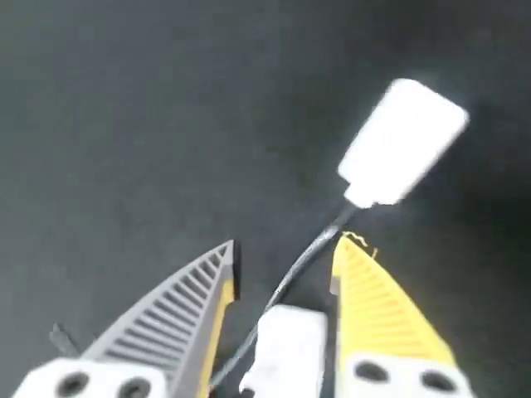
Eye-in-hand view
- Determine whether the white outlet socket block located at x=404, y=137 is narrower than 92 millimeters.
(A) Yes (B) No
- A
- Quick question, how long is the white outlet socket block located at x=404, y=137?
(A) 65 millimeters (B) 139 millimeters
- A
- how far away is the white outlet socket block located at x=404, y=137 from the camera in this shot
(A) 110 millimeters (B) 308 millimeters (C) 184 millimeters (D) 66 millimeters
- C
